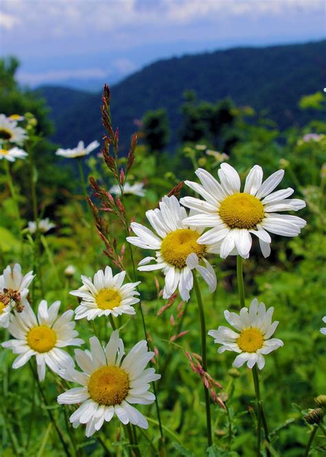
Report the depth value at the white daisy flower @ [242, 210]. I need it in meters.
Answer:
0.288
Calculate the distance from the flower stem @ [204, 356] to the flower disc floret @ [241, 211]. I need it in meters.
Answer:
0.065
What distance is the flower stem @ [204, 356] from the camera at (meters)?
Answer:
0.302
